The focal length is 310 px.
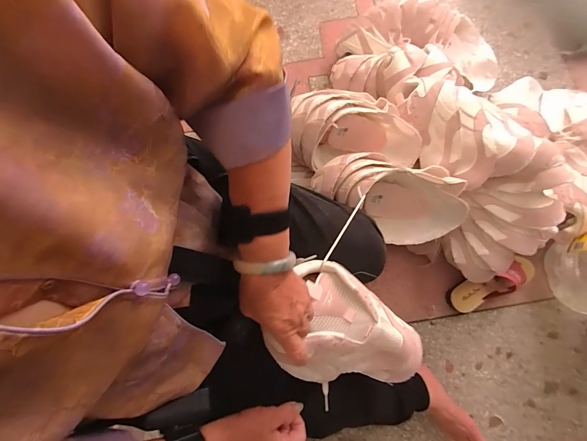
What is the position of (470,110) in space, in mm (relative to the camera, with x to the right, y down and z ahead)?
(342, -213, 600)

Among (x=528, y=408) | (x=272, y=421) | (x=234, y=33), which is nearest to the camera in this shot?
(x=234, y=33)

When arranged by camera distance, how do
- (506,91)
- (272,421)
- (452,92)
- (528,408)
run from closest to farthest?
1. (272,421)
2. (452,92)
3. (528,408)
4. (506,91)

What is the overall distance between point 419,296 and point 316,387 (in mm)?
462

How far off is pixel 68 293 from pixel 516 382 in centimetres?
94.4

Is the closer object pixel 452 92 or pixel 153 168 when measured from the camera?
pixel 153 168

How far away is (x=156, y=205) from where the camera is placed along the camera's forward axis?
0.246m

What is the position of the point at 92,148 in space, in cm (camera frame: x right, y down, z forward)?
(-12.8, -4.6, 19.8)

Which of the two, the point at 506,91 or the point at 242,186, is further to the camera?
the point at 506,91

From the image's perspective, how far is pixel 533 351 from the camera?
0.760 m

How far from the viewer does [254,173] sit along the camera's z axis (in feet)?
0.930

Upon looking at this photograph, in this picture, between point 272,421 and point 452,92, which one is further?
point 452,92

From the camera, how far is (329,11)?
3.117ft

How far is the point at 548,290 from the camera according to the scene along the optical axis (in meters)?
0.811

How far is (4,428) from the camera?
17.9 centimetres

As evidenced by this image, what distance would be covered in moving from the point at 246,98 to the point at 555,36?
116.7 cm

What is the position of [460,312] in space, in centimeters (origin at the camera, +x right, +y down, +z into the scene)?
(41.1, 22.7, 76.3)

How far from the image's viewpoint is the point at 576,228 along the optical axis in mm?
703

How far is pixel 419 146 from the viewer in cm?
63.5

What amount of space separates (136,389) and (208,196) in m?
0.210

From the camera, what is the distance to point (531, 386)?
2.464 ft

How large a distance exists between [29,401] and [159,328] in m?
0.106

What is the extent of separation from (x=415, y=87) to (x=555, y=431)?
86.3 centimetres
